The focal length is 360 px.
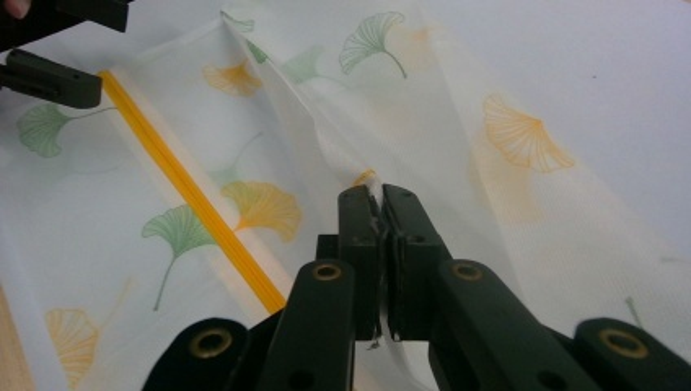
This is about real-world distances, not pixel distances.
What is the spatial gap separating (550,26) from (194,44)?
28.9 cm

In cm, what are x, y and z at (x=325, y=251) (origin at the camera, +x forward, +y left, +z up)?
(9.1, 0.5, -1.5)

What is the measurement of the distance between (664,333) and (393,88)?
19.9cm

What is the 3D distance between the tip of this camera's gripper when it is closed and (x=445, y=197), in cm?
10.3

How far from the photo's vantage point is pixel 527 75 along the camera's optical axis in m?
0.25

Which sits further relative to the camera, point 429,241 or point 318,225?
point 318,225

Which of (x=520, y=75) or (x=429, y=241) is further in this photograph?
(x=520, y=75)

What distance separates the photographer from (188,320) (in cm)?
17.6

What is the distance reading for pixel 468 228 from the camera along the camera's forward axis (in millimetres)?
192

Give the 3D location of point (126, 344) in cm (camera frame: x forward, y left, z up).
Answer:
(17.2, 10.7, -7.3)

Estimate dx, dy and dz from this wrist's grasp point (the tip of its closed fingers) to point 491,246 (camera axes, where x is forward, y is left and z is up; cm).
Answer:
(7.4, -6.8, -2.1)

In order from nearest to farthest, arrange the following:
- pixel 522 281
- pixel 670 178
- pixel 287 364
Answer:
pixel 287 364 < pixel 522 281 < pixel 670 178

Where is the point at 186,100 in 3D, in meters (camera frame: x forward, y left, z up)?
(0.259, 0.116, 0.070)

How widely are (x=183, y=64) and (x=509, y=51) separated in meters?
0.25

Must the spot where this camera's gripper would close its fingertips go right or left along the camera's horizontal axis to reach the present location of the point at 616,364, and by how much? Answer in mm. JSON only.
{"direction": "right", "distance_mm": 32}

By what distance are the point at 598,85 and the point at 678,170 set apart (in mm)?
75

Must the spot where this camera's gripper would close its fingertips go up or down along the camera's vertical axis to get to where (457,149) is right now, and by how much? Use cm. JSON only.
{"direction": "up", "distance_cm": 3.5}

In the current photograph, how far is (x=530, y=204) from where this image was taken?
0.649 feet

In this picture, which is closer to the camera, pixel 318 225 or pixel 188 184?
pixel 318 225

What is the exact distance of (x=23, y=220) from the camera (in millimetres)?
213

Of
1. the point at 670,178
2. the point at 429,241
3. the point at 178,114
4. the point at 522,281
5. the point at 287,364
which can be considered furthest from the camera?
the point at 178,114

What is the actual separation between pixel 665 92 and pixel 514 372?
28.3 cm

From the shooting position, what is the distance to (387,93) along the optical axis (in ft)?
0.82

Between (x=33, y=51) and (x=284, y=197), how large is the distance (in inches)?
10.64

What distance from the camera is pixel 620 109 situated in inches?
9.05

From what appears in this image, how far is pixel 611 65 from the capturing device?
252 millimetres

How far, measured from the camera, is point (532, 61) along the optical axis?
26.0 cm
